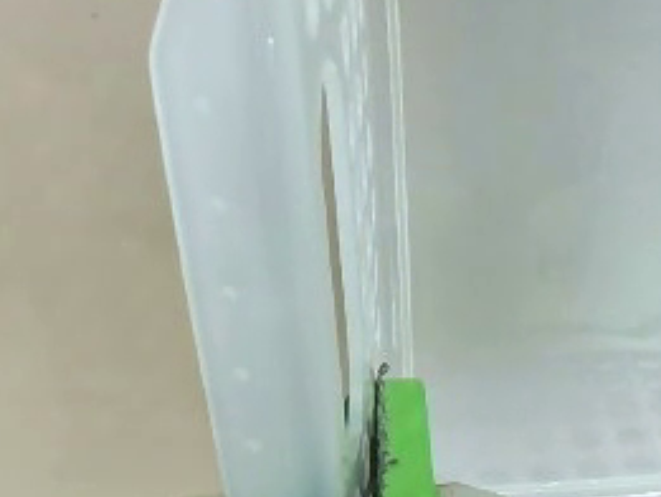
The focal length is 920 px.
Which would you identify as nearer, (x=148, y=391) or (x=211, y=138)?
(x=211, y=138)

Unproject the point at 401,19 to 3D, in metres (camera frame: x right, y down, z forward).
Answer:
(0.014, -0.044, 0.173)

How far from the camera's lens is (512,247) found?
0.20 m

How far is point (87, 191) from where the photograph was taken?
0.19 m

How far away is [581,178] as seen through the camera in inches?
7.37

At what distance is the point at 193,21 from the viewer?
81mm

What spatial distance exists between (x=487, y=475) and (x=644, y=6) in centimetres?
11.7

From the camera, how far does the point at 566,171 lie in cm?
18.6

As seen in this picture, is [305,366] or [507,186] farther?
[507,186]

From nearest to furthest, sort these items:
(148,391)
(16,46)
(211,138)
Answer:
(211,138) → (16,46) → (148,391)

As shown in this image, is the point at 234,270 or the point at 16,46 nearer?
the point at 234,270

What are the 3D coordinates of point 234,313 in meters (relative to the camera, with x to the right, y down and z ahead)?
(-0.010, 0.007, 0.091)

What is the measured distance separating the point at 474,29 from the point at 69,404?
13.2cm

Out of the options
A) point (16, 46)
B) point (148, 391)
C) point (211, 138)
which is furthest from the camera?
point (148, 391)

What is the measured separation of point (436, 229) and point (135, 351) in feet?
0.25

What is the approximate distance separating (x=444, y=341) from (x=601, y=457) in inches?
2.08

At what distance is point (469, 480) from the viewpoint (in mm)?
220

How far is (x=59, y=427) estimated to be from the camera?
0.736 feet

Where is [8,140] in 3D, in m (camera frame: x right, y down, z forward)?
(-0.068, -0.022, 0.186)

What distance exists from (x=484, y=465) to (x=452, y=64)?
0.10 m

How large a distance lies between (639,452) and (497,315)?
2.16 inches

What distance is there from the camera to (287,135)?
0.09 m

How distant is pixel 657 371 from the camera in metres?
0.21
